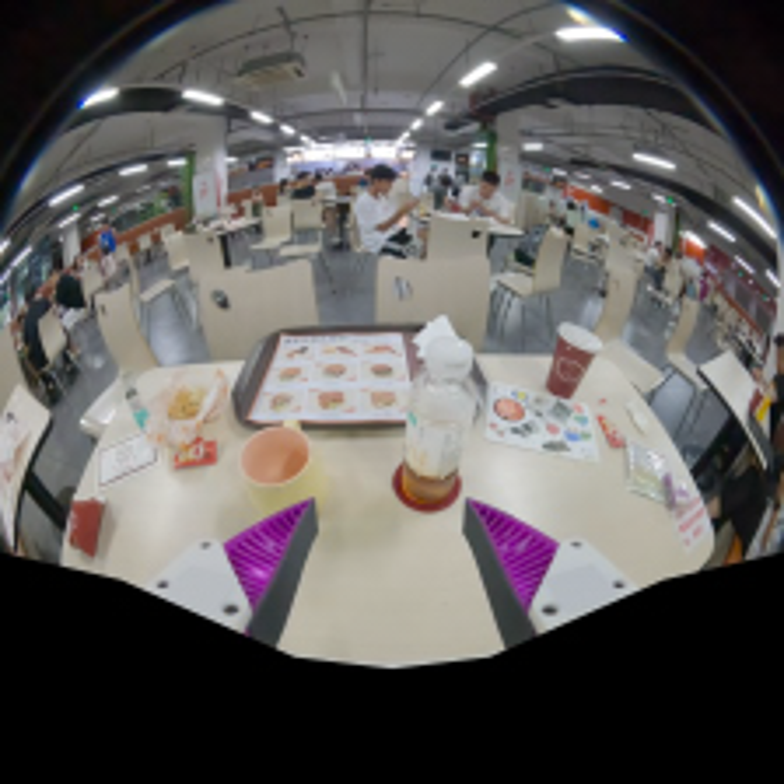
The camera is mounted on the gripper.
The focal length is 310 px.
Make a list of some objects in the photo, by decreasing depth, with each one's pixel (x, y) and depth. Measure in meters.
1. beige chair: [274, 218], 3.012 m
2. beige chair: [547, 274], 1.784 m
3. beige chair: [449, 239], 1.617 m
4. beige chair: [621, 285], 1.176 m
5. beige chair: [407, 288], 0.816 m
6. beige chair: [264, 302], 0.777 m
7. sticker sheet: [348, 376], 0.556 m
8. brown serving tray: [246, 386], 0.497 m
9. sticker sheet: [533, 421], 0.488 m
10. red paper cup: [579, 348], 0.459 m
11. red sauce packet: [614, 435], 0.455 m
12. food wrapper: [187, 404], 0.438 m
13. red sauce packet: [197, 453], 0.396 m
14. yellow mug: [278, 467], 0.368 m
15. clear plastic bottle: [442, 397], 0.271 m

